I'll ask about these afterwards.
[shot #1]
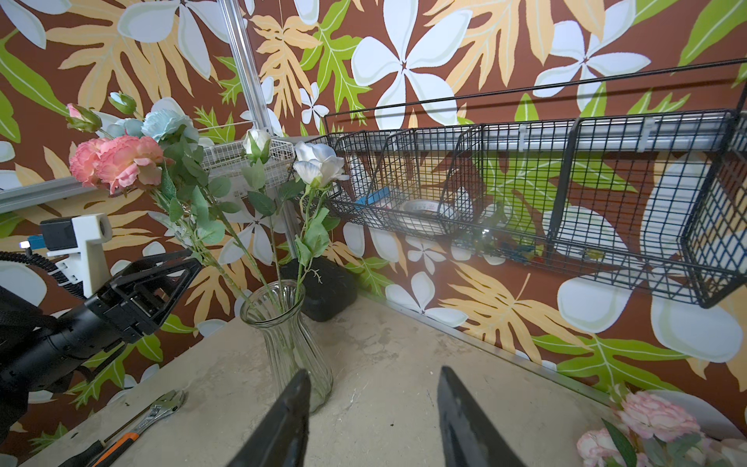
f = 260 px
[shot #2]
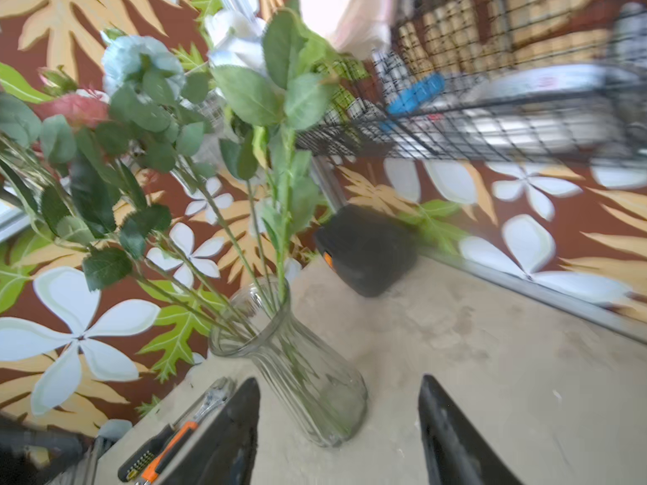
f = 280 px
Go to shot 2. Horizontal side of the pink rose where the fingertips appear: right
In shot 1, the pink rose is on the right.
